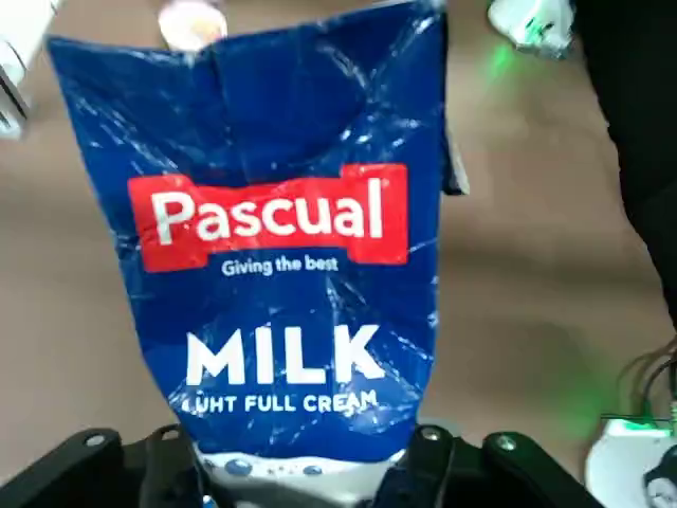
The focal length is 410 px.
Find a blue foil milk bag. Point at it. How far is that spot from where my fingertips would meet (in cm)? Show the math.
Where the fingertips would meet: at (318, 393), depth: about 15.6 cm
Blue foil milk bag: at (269, 168), depth: about 7.7 cm
Ahead = object depth - fingertip depth = 7.7 - 15.6 = -7.9 cm
Right of the fingertips: about -0.5 cm
Down from the fingertips: about -6.8 cm
Distance = sqrt(ahead^2 + right^2 + down^2) = sqrt((-7.9)^2 + (-0.5)^2 + (-6.8)^2) = 10.4 cm
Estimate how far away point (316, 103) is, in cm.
7.2
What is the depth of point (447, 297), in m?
0.677
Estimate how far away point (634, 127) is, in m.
0.895
